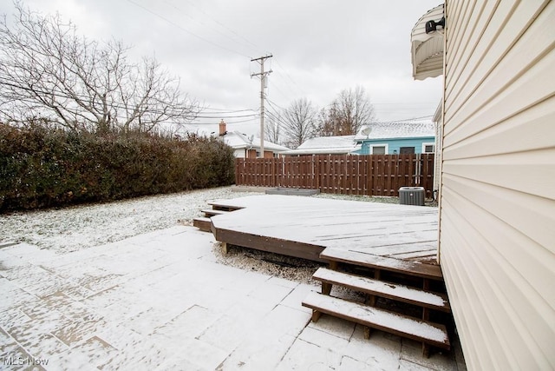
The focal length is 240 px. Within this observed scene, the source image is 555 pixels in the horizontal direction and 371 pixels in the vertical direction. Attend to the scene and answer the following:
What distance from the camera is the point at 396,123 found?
15.2 meters

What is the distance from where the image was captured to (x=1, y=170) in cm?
491

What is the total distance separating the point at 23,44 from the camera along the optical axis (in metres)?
8.60

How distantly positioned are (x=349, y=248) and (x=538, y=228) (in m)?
1.78

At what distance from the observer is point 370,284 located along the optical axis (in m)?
1.83

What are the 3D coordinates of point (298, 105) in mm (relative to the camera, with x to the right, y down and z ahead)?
(2554, -9592, 28875)

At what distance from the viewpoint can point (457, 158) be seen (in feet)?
4.61

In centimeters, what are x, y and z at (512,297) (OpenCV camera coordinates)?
(60, 29, 61)

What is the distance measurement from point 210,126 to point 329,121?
1401 cm

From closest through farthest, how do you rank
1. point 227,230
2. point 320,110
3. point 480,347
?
1. point 480,347
2. point 227,230
3. point 320,110

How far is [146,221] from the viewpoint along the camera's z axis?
186 inches

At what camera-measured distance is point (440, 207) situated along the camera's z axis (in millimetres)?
1965

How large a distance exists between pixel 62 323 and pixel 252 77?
14.0m

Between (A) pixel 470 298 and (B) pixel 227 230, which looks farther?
(B) pixel 227 230

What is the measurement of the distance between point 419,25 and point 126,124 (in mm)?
11955

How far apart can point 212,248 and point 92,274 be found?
132cm

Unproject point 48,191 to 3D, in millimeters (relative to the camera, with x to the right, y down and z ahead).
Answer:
(-5300, 141, 5570)

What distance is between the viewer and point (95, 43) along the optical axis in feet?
33.3

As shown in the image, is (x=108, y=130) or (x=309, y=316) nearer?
(x=309, y=316)

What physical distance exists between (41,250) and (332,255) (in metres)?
3.97

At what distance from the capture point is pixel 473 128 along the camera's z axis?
1.08 m

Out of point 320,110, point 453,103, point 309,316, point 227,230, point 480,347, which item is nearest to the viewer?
point 480,347

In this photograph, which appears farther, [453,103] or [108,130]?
[108,130]
